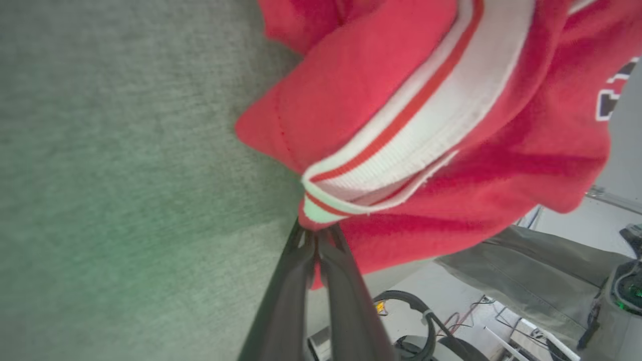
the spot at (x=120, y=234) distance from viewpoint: 7.6 cm
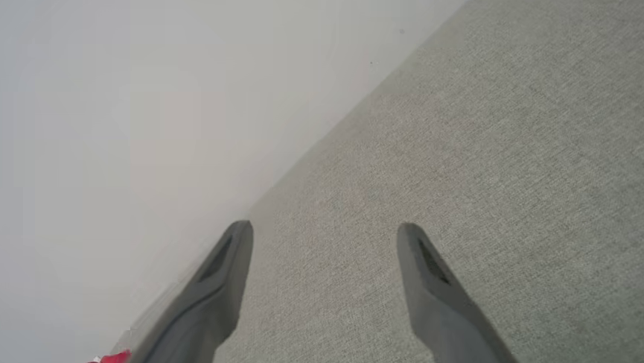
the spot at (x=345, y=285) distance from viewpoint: 23.7 cm
